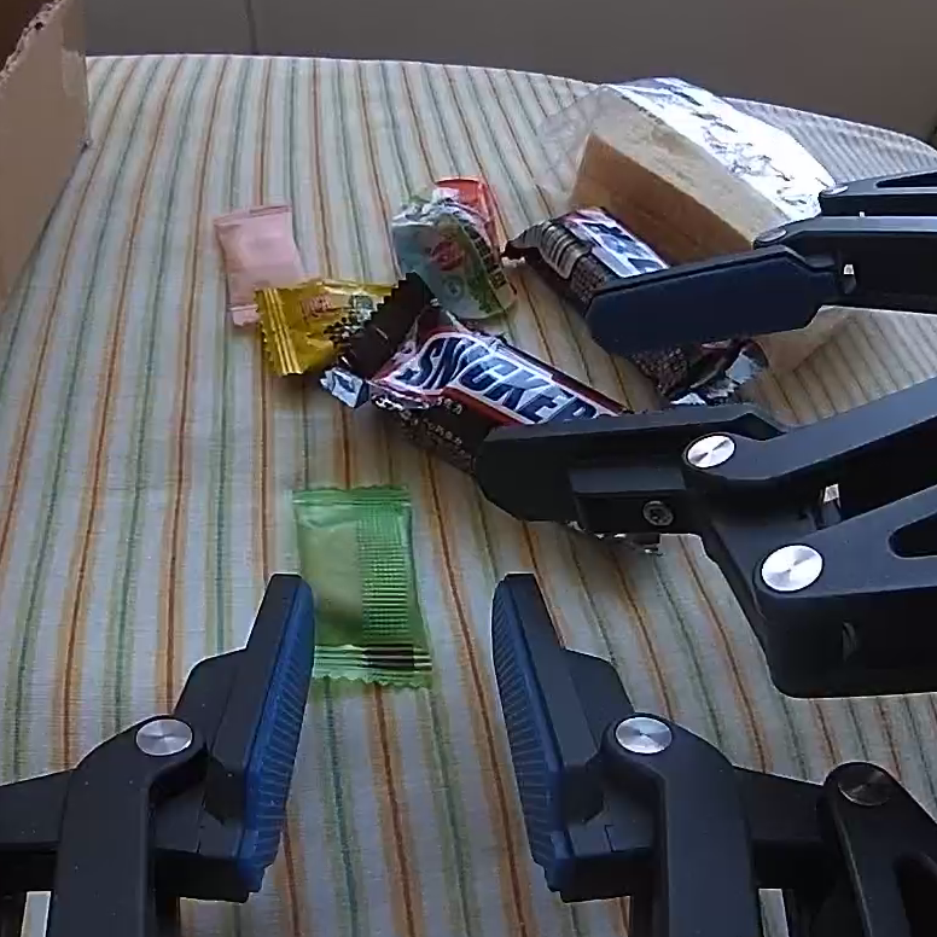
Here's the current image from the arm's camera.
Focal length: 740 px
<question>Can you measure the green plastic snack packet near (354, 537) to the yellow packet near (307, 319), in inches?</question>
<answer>2.3</answer>
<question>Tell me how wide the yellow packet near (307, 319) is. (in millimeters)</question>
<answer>27</answer>
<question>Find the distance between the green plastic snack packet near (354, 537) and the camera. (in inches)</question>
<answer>5.7</answer>
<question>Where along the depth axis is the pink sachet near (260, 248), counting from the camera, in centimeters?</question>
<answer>19.8</answer>
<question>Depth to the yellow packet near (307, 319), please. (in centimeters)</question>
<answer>17.7</answer>
